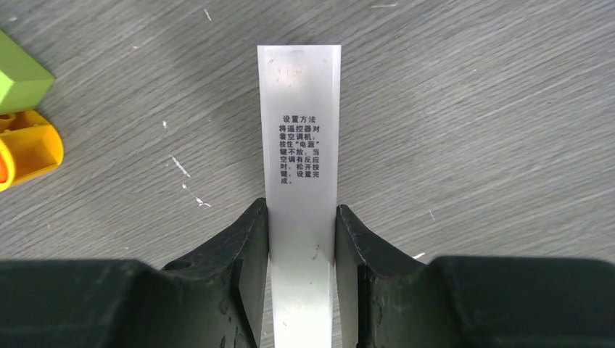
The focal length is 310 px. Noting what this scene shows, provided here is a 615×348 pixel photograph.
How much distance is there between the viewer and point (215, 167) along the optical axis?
18.4 cm

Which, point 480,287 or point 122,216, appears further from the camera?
point 122,216

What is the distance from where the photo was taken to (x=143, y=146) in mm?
183

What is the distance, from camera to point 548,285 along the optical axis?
33 mm

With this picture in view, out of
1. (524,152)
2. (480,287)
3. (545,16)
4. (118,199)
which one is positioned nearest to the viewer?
(480,287)

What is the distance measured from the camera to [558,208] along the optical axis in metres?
0.18

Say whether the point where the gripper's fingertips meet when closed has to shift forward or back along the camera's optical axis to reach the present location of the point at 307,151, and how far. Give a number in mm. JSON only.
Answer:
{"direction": "back", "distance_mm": 28}

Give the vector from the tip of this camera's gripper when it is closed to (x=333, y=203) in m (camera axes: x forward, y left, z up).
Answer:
(-0.020, -0.013, 0.005)

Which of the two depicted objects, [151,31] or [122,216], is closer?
[151,31]

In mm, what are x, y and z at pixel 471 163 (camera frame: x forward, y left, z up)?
(172, -89, 6)

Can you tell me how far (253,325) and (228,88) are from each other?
0.393 ft

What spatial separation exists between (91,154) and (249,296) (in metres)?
0.16

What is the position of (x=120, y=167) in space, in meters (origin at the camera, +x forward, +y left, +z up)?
(0.189, 0.114, 0.004)

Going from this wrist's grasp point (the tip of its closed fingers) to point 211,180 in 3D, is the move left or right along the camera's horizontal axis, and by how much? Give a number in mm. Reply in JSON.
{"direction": "left", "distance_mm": 55}

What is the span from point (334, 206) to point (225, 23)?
108mm

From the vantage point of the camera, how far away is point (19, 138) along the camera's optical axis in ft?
0.54

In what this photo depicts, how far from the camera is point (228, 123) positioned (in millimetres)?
175

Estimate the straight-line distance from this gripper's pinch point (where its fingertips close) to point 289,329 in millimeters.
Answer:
58

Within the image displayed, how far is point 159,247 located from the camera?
0.675ft

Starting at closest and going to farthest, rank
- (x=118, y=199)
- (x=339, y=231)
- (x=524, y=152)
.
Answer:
(x=339, y=231) < (x=524, y=152) < (x=118, y=199)

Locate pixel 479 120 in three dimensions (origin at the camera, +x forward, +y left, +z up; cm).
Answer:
(16.5, -9.0, 2.9)

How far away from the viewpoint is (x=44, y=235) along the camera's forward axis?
8.23 inches

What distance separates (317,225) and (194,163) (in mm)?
93

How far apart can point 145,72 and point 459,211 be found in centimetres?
19.3

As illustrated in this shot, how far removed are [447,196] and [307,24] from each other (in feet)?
0.40

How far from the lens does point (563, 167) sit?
17.0 cm

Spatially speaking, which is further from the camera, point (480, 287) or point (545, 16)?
point (545, 16)
